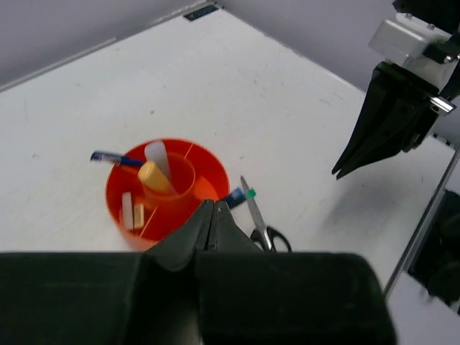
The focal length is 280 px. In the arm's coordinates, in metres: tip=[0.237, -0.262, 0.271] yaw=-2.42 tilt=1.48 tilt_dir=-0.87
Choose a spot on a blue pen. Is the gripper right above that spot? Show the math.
Blue pen: at (101, 156)
Going straight down, the gripper lands at: (191, 298)
Gap right in the picture ≈ -0.116 m
Gap up in the picture ≈ 0.126 m
Picture right, in the arm's axes = (cos(yaw), sin(yaw)) = (cos(-2.42), sin(-2.42)) = (-0.751, -0.661)
Picture up, in the arm's axes = (-sin(yaw), cos(yaw)) = (0.661, -0.751)
Move = gap right × picture right + gap up × picture up = -0.116 × (-0.751, -0.661) + 0.126 × (0.661, -0.751) = (0.170, -0.018) m
Target = tip + move = (0.237, -0.262) + (0.170, -0.018) = (0.407, -0.280) m
Length of the move = √(0.170² + (-0.018)²) = 0.171 m
Lined up (within 0.02 m)? 0.171 ≥ 0.02, so no
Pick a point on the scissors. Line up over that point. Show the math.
Scissors: at (264, 233)
Going straight down, the gripper lands at: (191, 298)
Gap right in the picture ≈ 0.102 m
Gap up in the picture ≈ 0.093 m
Picture right, in the arm's axes = (cos(yaw), sin(yaw)) = (cos(-2.42), sin(-2.42)) = (-0.751, -0.661)
Picture up, in the arm's axes = (-sin(yaw), cos(yaw)) = (0.661, -0.751)
Move = gap right × picture right + gap up × picture up = 0.102 × (-0.751, -0.661) + 0.093 × (0.661, -0.751) = (-0.015, -0.137) m
Target = tip + move = (0.237, -0.262) + (-0.015, -0.137) = (0.222, -0.399) m
Length of the move = √((-0.015)² + (-0.137)²) = 0.138 m
Lined up already (within 0.02 m)? 0.138 ≥ 0.02, so no
